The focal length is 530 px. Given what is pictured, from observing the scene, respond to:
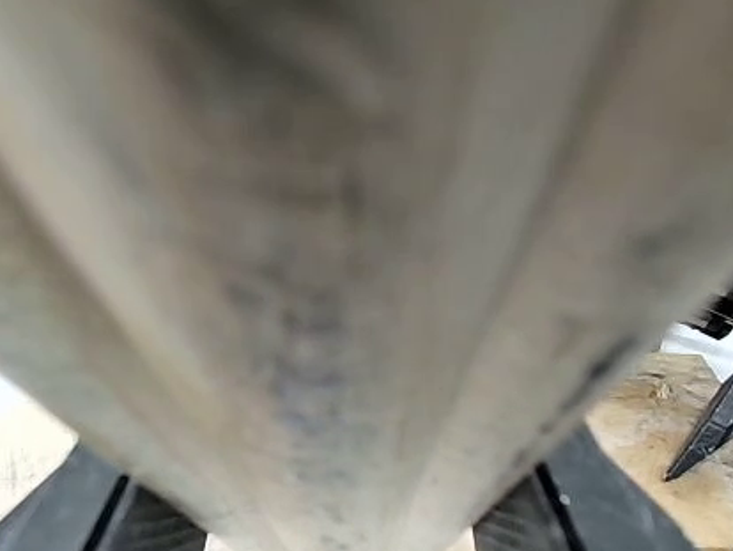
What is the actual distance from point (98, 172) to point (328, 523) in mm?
50

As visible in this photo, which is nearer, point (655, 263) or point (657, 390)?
point (655, 263)

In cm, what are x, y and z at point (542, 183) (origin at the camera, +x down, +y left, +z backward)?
(-0.6, -1.1, -3.6)

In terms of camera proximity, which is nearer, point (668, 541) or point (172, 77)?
point (172, 77)

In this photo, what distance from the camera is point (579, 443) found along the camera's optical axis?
66mm

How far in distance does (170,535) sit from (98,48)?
59 mm

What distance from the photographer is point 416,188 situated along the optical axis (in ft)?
0.115

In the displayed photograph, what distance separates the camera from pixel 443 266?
1.53 inches

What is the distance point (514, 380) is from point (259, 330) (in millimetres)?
24

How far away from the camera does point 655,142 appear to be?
0.115 ft

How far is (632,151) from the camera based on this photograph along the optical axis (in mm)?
35

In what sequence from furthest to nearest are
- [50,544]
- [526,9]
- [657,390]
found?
[657,390], [50,544], [526,9]

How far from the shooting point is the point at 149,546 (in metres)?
0.061

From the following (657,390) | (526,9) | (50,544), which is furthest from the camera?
(657,390)

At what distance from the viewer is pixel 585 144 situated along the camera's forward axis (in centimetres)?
3.5

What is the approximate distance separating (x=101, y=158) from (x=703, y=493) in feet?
0.843

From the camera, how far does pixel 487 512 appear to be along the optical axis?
7.2cm

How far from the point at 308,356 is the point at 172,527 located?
4.0cm

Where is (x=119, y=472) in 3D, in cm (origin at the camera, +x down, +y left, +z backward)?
(2.3, 2.9, -6.0)

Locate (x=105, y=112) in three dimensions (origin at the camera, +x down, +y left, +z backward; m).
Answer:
(-0.009, 0.015, -0.033)

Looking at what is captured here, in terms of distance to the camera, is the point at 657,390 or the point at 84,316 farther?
the point at 657,390

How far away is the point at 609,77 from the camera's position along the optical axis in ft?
0.108

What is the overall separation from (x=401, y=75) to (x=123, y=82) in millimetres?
16
